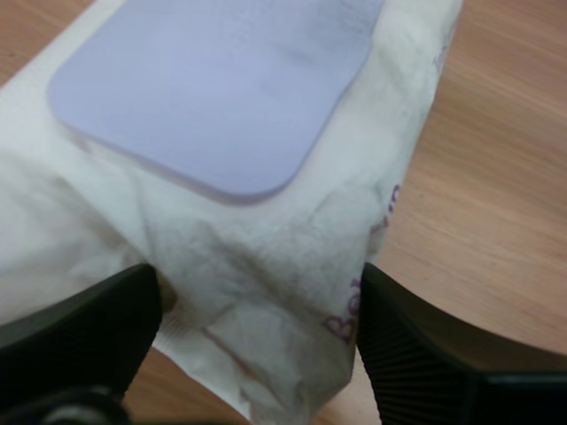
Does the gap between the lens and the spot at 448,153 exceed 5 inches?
yes
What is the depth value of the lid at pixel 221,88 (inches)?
3.4 inches
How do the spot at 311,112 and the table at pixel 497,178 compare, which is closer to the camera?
the spot at 311,112
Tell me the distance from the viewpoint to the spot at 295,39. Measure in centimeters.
9.8 centimeters
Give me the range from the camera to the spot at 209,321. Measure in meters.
0.083 meters
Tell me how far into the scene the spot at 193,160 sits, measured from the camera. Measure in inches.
3.0 inches
